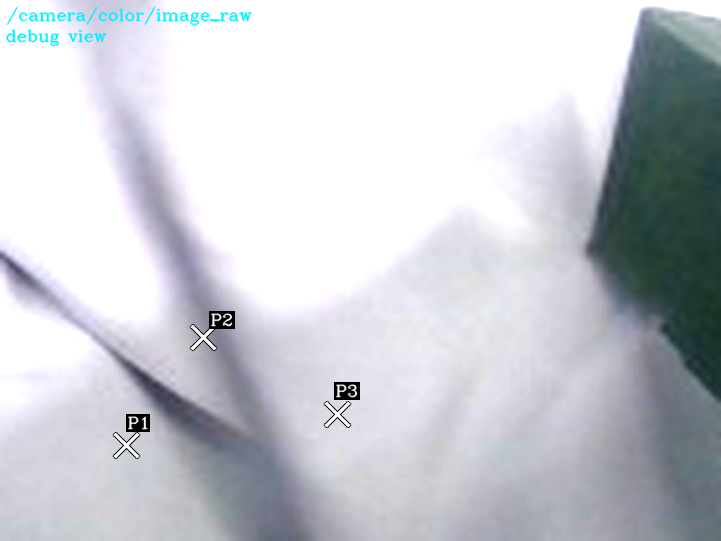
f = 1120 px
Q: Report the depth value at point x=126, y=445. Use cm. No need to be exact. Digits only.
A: 9
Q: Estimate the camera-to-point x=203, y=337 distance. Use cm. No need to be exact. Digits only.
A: 9
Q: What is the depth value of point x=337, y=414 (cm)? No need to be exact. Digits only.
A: 10
